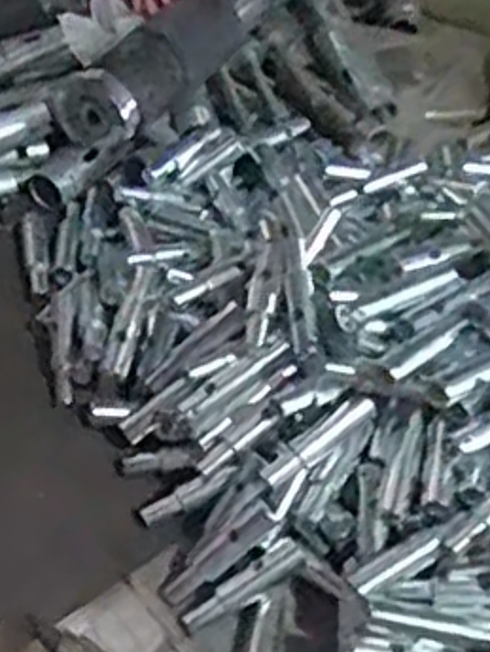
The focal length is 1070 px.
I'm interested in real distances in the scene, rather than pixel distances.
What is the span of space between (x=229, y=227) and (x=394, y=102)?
16.0 centimetres

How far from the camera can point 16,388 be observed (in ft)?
1.463

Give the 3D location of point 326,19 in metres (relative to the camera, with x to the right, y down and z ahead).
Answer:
(0.046, -0.175, 0.622)

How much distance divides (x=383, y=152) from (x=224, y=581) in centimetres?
25.1

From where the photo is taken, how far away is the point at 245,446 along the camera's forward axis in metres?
0.416

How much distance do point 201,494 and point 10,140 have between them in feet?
0.678

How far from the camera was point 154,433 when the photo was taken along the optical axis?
1.408ft

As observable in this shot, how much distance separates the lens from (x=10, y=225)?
0.508 m

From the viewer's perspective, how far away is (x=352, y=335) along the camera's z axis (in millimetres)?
416

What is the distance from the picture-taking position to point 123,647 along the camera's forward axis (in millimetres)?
384

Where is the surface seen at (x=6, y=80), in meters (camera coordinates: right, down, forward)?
(-0.120, -0.124, 0.530)

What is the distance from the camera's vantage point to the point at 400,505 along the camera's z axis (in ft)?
1.308

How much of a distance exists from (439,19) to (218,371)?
34.7cm

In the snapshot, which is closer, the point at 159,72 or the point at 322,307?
the point at 322,307

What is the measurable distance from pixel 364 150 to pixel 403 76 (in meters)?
0.095

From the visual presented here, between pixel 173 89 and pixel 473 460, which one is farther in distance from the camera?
pixel 173 89

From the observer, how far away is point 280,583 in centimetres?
39.8

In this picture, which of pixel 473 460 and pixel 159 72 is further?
pixel 159 72

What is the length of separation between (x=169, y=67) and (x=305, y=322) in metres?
0.160

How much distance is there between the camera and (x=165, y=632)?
39.2cm

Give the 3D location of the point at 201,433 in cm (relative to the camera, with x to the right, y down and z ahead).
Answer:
(-1.7, 4.3, 42.2)
